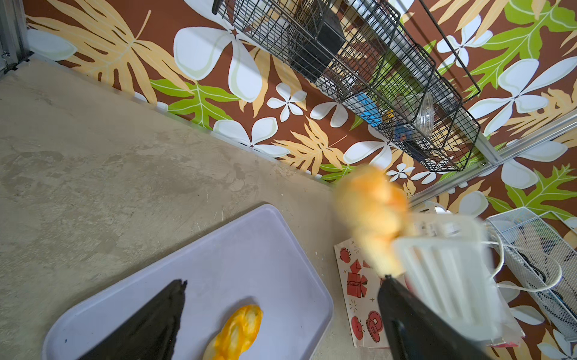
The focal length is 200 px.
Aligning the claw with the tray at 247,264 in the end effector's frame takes 7.5cm to the left and 22.5cm down.
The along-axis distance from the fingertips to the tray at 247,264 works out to 21.1cm.
